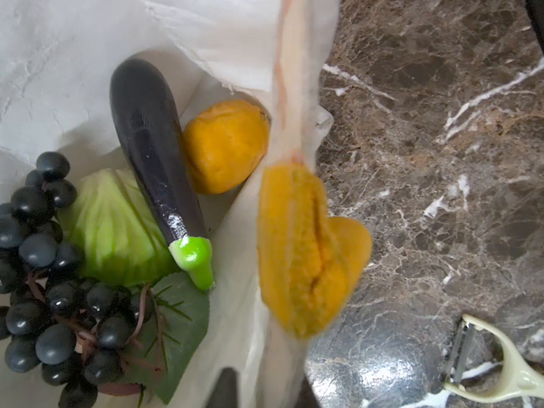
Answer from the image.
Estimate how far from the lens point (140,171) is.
about 0.202 metres
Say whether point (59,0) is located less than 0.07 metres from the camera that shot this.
no
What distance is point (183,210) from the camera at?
about 0.203 metres
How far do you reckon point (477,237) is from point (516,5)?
about 0.185 metres
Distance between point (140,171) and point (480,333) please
about 0.291 metres
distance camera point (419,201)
about 0.262 metres
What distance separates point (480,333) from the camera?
about 0.252 metres
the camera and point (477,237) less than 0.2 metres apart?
no
